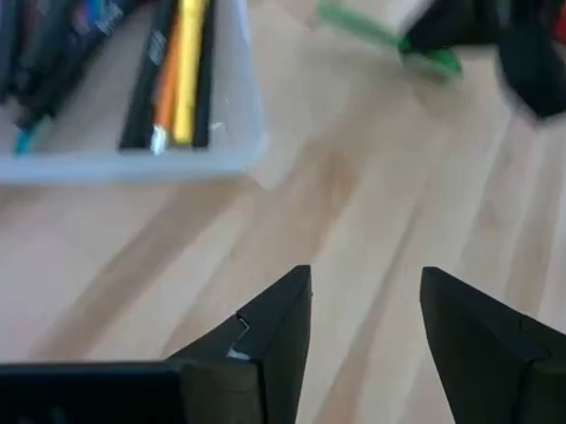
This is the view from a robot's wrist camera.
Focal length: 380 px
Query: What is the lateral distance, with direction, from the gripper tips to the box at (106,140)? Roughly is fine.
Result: 0.13m to the left.
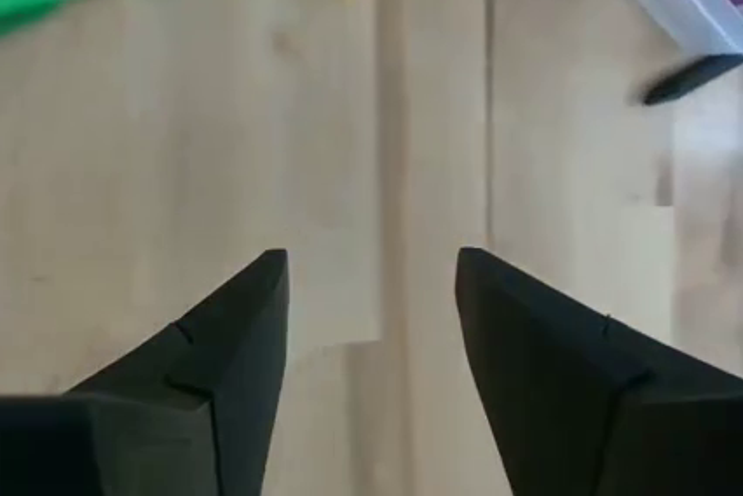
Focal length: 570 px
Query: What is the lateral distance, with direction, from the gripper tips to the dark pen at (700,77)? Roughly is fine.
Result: 0.14m to the right.
